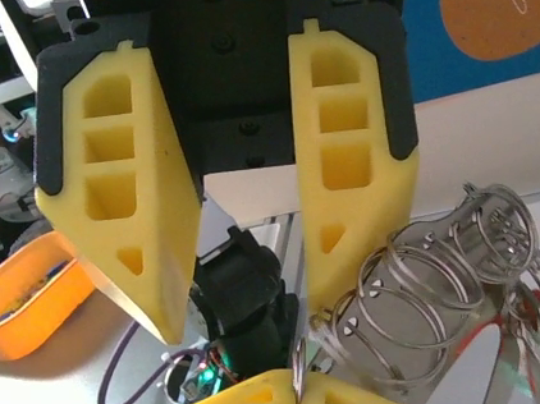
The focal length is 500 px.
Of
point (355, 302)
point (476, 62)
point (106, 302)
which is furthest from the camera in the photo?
point (106, 302)

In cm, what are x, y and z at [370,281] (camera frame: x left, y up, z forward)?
(-2.0, -1.6, 10.0)

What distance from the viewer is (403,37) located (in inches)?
4.47

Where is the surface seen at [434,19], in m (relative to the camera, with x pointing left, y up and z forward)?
(-0.206, 0.228, 0.624)

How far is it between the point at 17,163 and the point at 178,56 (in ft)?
4.31

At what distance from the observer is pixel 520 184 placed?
717 millimetres

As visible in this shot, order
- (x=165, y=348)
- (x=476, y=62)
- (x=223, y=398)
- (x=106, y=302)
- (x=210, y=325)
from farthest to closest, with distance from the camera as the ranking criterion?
(x=106, y=302) > (x=476, y=62) > (x=165, y=348) > (x=210, y=325) > (x=223, y=398)

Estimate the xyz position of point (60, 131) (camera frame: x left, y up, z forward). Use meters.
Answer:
(0.045, 0.015, 0.111)

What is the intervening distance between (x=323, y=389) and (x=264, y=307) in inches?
15.43

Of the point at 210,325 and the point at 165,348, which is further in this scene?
the point at 165,348

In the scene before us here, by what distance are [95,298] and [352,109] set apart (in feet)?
2.35

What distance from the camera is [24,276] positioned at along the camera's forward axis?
2.664 feet

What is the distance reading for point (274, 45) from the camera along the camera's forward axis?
0.458ft

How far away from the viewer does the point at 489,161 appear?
70.6 cm

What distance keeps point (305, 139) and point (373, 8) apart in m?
0.04

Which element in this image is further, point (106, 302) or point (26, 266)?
point (26, 266)

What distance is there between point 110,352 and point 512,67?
0.62m

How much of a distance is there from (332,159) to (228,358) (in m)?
0.41

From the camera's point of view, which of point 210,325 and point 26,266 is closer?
point 210,325

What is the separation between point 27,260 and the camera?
823mm

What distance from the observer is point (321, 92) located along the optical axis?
10.9 centimetres

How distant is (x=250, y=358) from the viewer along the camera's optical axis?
18.75 inches

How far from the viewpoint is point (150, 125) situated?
0.362ft
